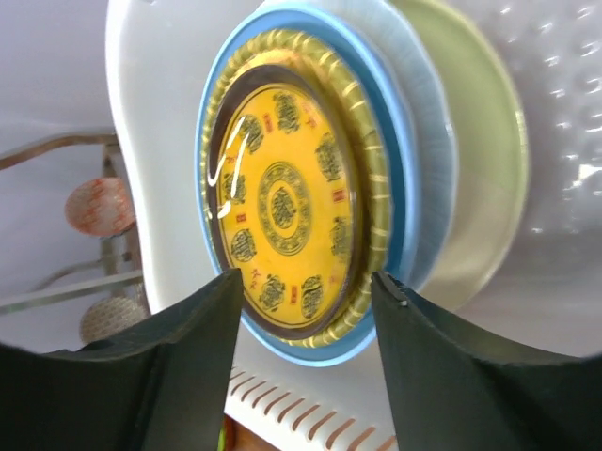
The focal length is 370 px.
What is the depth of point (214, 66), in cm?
23.6
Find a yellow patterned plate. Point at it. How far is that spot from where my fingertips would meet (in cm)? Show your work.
Where the fingertips would meet: at (305, 275), depth ~ 14.9 cm
Yellow patterned plate: at (293, 160), depth ~ 20.2 cm
Ahead = object depth - fingertip depth = 20.2 - 14.9 = 5.3 cm
Right of the fingertips ~ -0.7 cm
Down from the fingertips ~ -5.7 cm
Total distance = sqrt(ahead**2 + right**2 + down**2) = sqrt(5.3**2 + (-0.7)**2 + (-5.7)**2) = 7.8 cm
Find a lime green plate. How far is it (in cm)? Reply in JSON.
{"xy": [483, 101], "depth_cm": 17.4}
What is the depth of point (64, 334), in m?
0.80
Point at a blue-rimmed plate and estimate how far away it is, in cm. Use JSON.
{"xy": [308, 19], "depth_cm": 17.0}
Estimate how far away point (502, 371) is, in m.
0.05
